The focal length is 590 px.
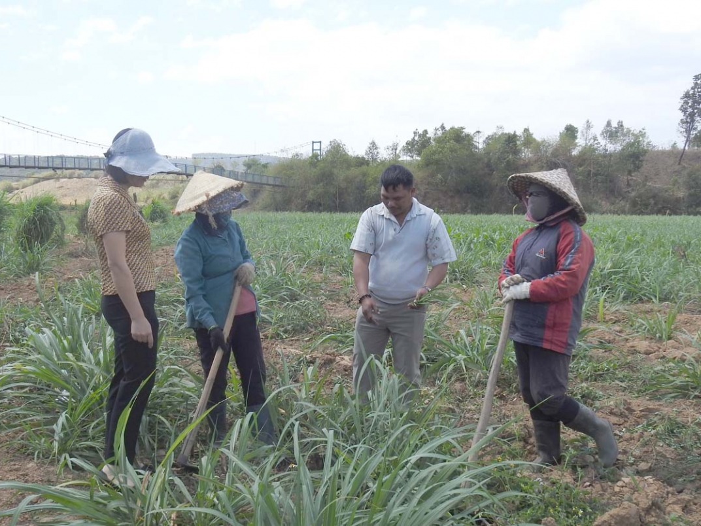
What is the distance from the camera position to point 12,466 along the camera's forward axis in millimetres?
2828

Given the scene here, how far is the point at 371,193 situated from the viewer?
4454 centimetres

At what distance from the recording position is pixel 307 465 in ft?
9.84

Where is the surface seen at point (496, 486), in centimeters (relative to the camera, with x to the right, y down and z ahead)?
(67, 103, 271)

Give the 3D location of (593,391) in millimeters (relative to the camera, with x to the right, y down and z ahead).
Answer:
(1613, 853, 3918)

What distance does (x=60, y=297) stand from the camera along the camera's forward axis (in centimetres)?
408

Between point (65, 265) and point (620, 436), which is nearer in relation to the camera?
point (620, 436)

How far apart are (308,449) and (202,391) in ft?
2.16

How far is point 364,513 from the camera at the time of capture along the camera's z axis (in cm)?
201

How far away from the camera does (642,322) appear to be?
17.3ft

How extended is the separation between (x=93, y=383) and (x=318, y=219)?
688 inches

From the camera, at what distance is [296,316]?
5487mm

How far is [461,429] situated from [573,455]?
71 cm

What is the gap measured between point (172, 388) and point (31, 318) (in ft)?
7.42

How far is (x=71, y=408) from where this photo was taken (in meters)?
3.17

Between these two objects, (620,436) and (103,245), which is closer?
(103,245)

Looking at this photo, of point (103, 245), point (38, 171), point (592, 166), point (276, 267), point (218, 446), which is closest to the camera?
point (103, 245)

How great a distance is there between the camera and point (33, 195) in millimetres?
9837

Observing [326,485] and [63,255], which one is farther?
[63,255]

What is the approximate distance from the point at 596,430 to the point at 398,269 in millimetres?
1265

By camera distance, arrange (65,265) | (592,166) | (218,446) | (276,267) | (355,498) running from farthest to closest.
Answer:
(592,166)
(65,265)
(276,267)
(218,446)
(355,498)

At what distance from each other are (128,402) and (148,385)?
0.12 m

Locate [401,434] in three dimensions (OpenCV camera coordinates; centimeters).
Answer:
(23, 79, 269)
